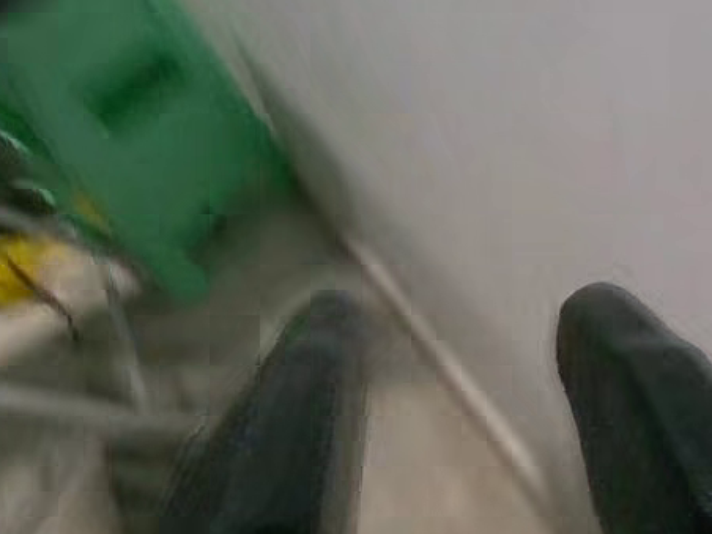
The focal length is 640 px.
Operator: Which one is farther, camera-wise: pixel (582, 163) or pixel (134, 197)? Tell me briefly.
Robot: Pixel (134, 197).
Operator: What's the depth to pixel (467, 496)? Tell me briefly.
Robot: Somewhere near 79 cm.
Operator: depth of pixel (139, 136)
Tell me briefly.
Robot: It's 101 cm away.
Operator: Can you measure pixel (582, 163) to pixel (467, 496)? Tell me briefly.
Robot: Somewhere around 61 cm.
